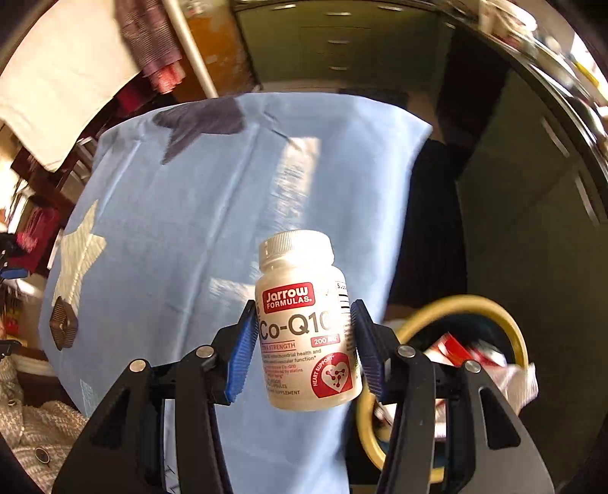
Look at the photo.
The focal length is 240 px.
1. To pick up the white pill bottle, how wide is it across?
Roughly 1.6 in
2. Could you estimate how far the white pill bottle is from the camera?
Roughly 3.6 in
